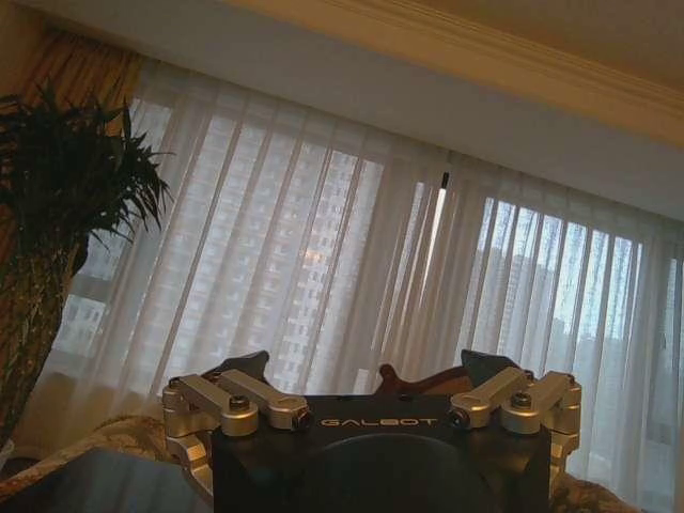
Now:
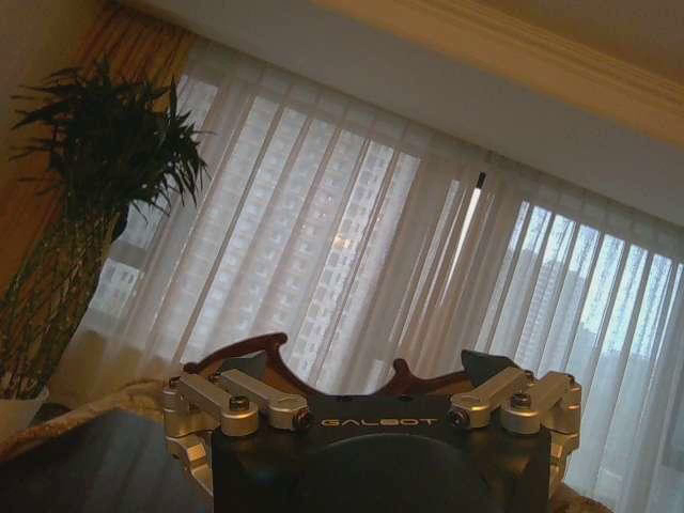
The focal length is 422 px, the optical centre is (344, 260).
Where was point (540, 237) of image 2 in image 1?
[507, 231]
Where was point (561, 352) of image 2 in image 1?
[540, 341]
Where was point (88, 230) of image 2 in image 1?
[45, 265]
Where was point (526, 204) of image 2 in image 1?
[490, 200]
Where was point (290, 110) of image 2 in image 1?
[248, 127]
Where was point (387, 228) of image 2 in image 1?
[358, 236]
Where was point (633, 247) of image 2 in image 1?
[595, 232]
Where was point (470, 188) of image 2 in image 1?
[435, 189]
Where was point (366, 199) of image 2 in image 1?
[331, 212]
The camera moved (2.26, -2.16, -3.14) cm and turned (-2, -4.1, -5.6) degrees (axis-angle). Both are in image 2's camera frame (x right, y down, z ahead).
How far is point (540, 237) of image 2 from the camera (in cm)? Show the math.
In image 1: (507, 231)
Lens distortion: small
Corrected for the turn = (507, 231) rotated by (2, 4.1, 5.6) degrees = (546, 233)
Disparity in x = 546 − 540 = 6 px, too small to triangulate
Depth ≈ 266.4 cm
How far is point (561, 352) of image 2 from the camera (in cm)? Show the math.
In image 1: (540, 341)
Lens distortion: small
Corrected for the turn = (540, 341) rotated by (2, 4.1, 5.6) degrees = (568, 349)
Disparity in x = 568 − 561 = 7 px, too small to triangulate
Depth ≈ 258.3 cm
